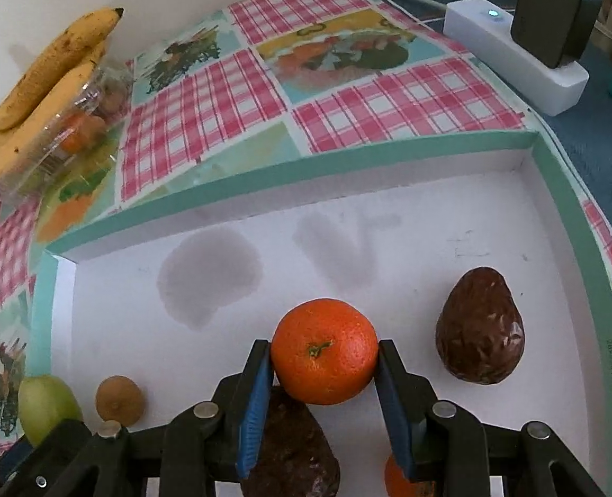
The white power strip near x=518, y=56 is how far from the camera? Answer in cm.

14.9

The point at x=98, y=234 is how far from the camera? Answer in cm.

16.0

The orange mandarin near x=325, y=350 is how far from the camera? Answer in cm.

9.9

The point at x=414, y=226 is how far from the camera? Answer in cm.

14.2

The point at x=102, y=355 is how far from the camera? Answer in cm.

15.3

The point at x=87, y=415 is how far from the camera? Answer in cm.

14.1

